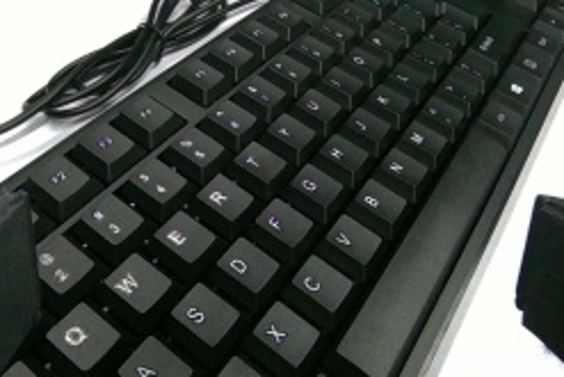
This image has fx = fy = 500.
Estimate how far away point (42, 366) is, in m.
0.118
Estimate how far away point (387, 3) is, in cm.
23.6
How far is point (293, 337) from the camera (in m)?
0.128
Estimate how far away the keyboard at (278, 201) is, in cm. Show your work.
Actual span ≈ 13.0 cm
Edge pixels: (98, 117), (464, 288)
Span in pixels = √((464 − 98)² + (288 − 117)²) = 404 px
Distance from the camera = focal length × actual span / span in pixels = 500 × 13.0 / 404 = 16.1 cm
